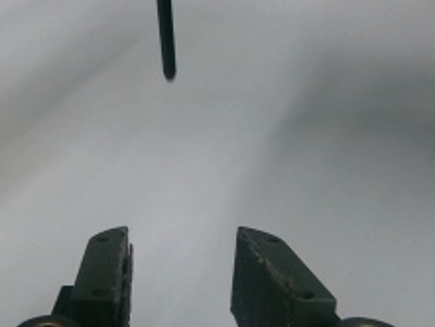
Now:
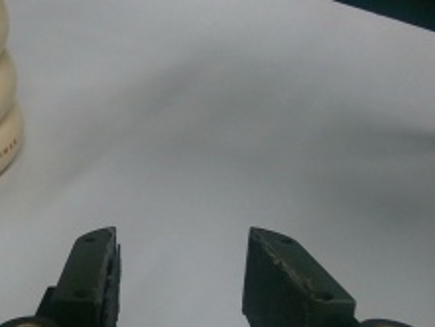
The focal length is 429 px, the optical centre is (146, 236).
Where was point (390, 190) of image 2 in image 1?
[388, 167]
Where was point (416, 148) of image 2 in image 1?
[415, 120]
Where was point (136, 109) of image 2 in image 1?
[111, 88]
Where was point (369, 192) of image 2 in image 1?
[364, 170]
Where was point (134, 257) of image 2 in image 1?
hidden
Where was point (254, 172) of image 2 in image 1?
[240, 153]
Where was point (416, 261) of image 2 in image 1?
[416, 245]
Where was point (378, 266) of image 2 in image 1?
[375, 253]
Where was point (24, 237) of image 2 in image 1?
out of view
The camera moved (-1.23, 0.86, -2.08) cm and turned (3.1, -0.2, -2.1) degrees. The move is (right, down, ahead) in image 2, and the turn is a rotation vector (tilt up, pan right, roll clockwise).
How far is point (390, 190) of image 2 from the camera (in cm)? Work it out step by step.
In image 1: (388, 167)
Lens distortion: small
With the camera's turn undone = (388, 167) rotated by (-3.1, 0.2, 2.1) degrees = (390, 199)
Disparity in y = 199 - 190 = 9 px, too small to triangulate
Depth: about 29.8 cm
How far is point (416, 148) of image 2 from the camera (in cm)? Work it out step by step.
In image 1: (415, 120)
Lens distortion: small
With the camera's turn undone = (415, 120) rotated by (-3.1, 0.2, 2.1) degrees = (417, 154)
Disparity in y = 154 - 148 = 6 px, too small to triangulate
Depth: about 33.1 cm
